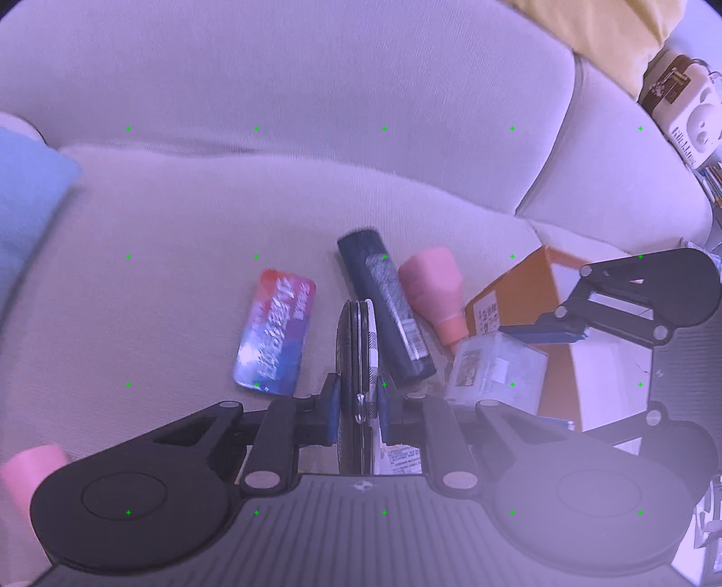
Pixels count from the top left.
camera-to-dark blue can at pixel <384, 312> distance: 0.220 m
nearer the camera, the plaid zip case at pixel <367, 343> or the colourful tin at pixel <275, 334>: the plaid zip case
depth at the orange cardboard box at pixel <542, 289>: 0.193 m
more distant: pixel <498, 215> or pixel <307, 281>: pixel <498, 215>
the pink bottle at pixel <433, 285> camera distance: 0.229 m
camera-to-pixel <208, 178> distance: 0.256 m
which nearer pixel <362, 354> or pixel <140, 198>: pixel <362, 354>
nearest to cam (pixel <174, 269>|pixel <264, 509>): pixel <264, 509>
